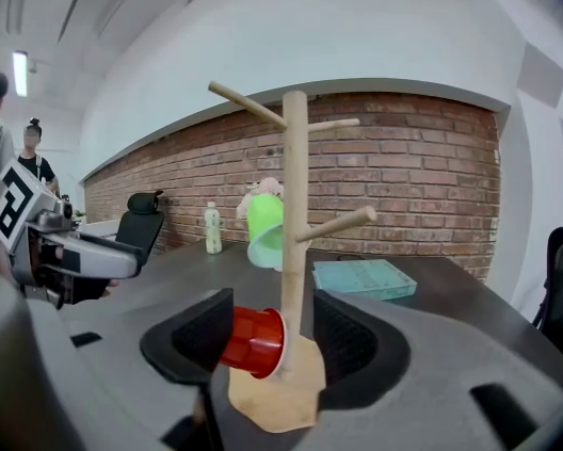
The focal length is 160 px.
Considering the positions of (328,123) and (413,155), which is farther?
(413,155)

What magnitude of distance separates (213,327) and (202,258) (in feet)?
1.977

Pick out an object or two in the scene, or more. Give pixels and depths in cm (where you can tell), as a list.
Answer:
- green cup [267,228]: 15.6 cm
- mug tree [294,210]: 13.2 cm
- red cup [251,342]

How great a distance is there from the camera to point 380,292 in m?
0.352

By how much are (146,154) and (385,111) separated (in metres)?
1.639

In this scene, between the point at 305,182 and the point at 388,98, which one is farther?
the point at 388,98

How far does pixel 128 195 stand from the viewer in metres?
1.185

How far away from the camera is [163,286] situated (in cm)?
38.2

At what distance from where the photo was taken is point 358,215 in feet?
0.259

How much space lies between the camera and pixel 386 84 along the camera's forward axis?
41.5cm

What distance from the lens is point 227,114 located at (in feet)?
2.373

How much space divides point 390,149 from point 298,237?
673mm

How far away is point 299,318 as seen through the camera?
0.157 m

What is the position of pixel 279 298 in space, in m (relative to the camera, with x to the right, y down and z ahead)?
(-0.002, 0.181, 0.387)

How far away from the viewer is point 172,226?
999 millimetres

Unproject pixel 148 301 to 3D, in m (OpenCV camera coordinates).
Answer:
(-0.325, 0.198, 0.310)

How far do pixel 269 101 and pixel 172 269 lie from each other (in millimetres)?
795

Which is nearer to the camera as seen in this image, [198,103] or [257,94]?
[257,94]
